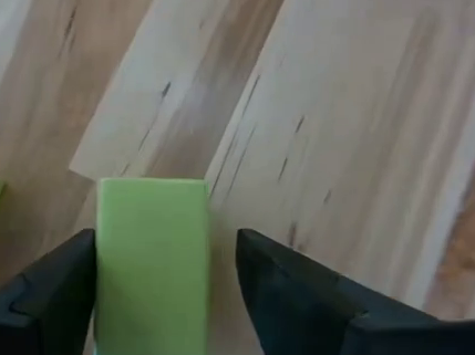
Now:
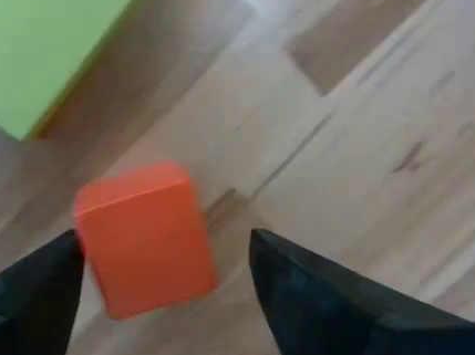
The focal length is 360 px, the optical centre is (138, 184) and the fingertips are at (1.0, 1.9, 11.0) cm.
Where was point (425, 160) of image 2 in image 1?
[307, 238]
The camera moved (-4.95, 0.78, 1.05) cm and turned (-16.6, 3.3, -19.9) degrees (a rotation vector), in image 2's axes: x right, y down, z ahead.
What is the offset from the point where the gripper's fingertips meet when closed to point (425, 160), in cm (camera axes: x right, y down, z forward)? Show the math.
Match in image 1: (307, 238)
Lens distortion: small
Without the rotation = (307, 238) rotated by (16.6, -3.3, 19.9) degrees = (270, 184)
Parallax in x = 270 - 425 = -155 px
Pixels from centre = 270 - 138 = 132 px
Depth = (focal length * move right - pixels from centre * move ahead) / parallax = (360 * (-4.95) - 132 * 1.05) / (-155) = (-1782 - 138.6) / (-155) = -1920.6 / (-155) = 12.4 cm
Right of the camera = (x - centre x) * depth / focal length = (425 - 138) * 12.4 / 360 = 9.9 cm
Down from the camera = (y - centre y) * depth / focal length = (160 - 184) * 12.4 / 360 = -0.8 cm
Offset = (right, down, depth) - fingertips = (9.9, -0.8, 12.4) - (1.0, 1.9, 11.0) = (8.9, -2.7, 1.4) cm
Would closing now pinch that exact spot? no
